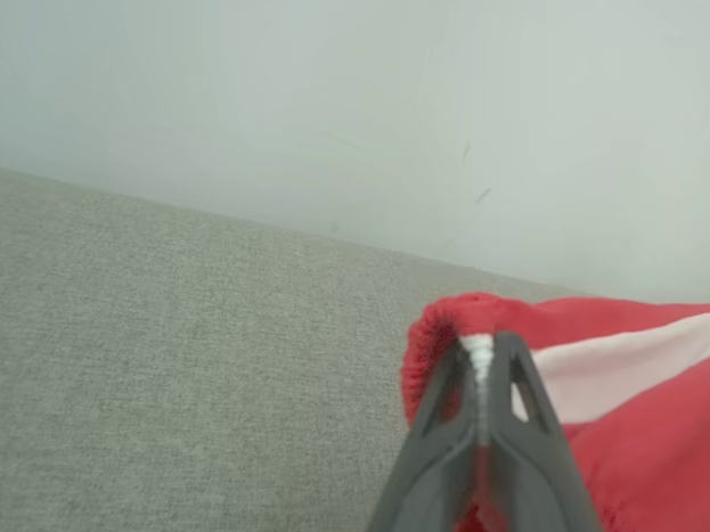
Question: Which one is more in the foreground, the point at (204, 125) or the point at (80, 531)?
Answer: point at (80, 531)

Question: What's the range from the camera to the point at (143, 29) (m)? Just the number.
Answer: 0.427

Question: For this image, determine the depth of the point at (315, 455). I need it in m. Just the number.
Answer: 0.199

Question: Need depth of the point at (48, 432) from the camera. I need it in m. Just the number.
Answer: 0.181

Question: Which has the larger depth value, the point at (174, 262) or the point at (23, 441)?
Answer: point at (174, 262)

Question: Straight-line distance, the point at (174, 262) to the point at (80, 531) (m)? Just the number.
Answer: 0.145

